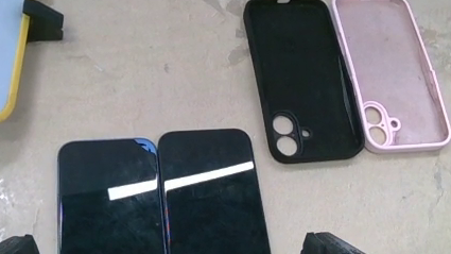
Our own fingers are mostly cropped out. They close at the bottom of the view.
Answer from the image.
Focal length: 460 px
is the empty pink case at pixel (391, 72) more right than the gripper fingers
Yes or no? yes
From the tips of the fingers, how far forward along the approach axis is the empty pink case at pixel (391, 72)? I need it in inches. ~9.4 in
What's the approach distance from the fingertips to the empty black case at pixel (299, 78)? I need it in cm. ~22.4 cm
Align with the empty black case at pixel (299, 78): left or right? right
